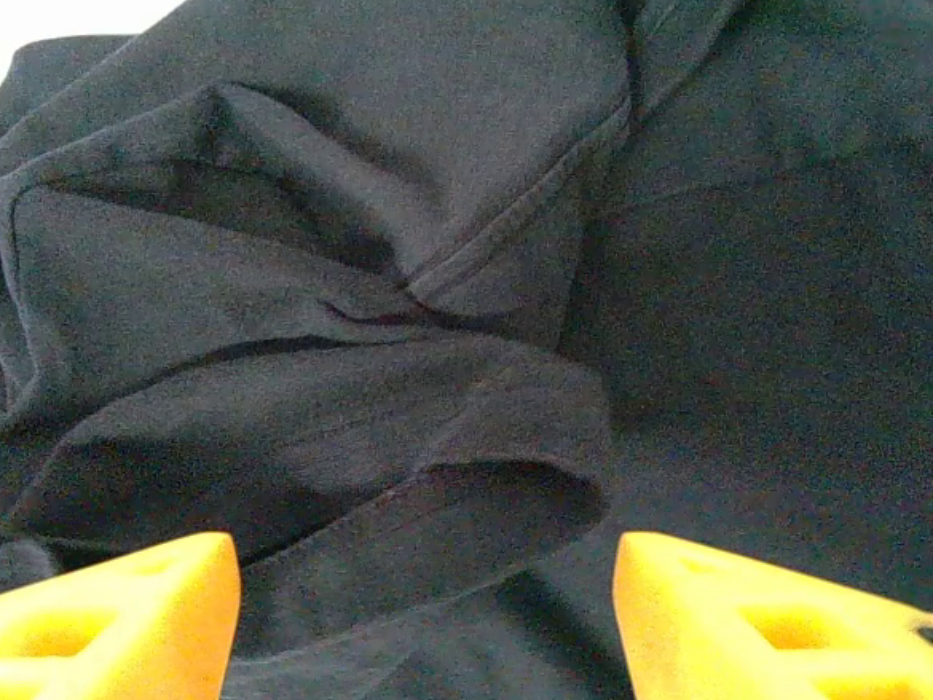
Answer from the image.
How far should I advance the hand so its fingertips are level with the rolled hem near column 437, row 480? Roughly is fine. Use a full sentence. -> The approach-axis offset between the TCP and the rolled hem near column 437, row 480 is 3 centimetres.
